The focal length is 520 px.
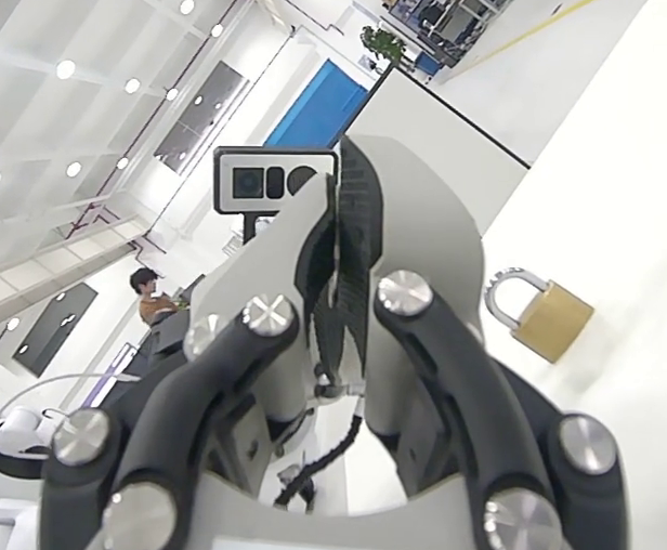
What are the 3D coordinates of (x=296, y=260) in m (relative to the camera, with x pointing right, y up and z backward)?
(-0.007, 0.004, -0.109)

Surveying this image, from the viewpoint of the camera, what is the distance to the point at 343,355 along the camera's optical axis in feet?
0.454

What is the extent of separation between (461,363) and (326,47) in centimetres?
698.7

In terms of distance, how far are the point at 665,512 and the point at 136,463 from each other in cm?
24.4

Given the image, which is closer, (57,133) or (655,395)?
(655,395)

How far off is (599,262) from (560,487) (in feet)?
1.128

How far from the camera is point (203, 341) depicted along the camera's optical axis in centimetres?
9.2

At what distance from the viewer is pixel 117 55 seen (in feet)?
18.470

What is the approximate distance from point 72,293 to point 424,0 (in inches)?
226.83

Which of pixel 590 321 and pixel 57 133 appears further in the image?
pixel 57 133

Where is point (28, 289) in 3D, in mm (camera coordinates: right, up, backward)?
(-3830, -193, -6445)

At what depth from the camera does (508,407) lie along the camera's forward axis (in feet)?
0.268

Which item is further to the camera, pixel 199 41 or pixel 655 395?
pixel 199 41

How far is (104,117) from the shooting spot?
20.186 feet

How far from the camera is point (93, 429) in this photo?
8.2 centimetres

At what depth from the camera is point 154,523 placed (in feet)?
0.221

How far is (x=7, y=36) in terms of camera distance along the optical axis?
4165 millimetres
